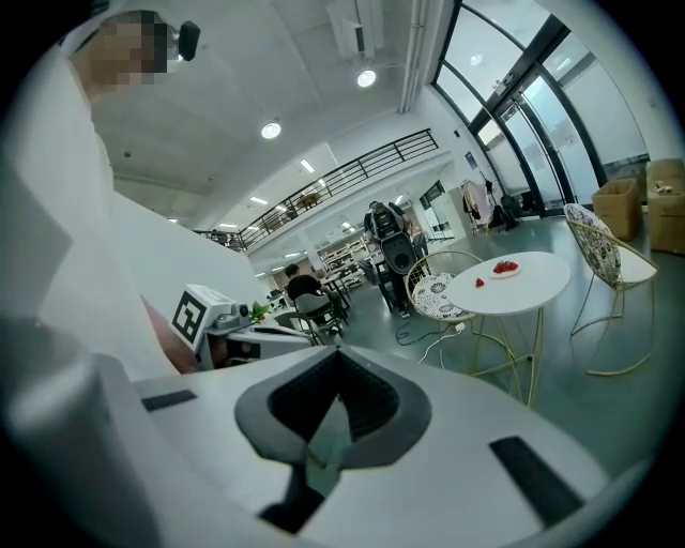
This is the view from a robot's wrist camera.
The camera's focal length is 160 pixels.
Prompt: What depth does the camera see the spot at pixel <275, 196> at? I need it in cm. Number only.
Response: 526.9

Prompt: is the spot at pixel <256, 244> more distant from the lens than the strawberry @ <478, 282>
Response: yes

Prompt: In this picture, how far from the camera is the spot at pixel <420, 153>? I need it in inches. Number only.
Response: 159.6

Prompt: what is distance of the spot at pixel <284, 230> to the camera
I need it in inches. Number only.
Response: 205.7

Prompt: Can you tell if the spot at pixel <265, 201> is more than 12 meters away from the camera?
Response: no

